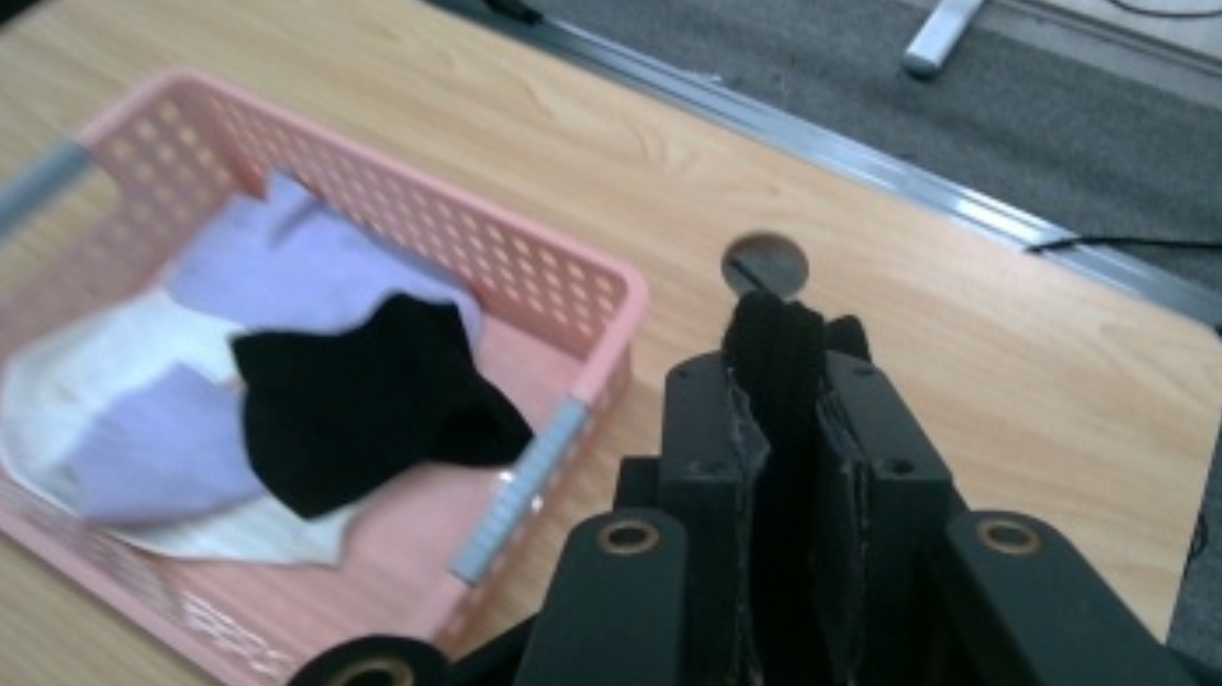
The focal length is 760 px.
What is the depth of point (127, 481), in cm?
33.7
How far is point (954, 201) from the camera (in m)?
1.221
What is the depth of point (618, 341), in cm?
31.3
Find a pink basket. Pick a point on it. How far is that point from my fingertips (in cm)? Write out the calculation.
Where the fingertips would meet: at (762, 414), depth ~ 11.2 cm
Pink basket: at (187, 145), depth ~ 40.8 cm
Ahead = object depth - fingertip depth = 40.8 - 11.2 = 29.6 cm
Right of the fingertips ~ -28.7 cm
Down from the fingertips ~ -12.8 cm
Distance = sqrt(ahead**2 + right**2 + down**2) = sqrt(29.6**2 + (-28.7)**2 + (-12.8)**2) = 43.2 cm
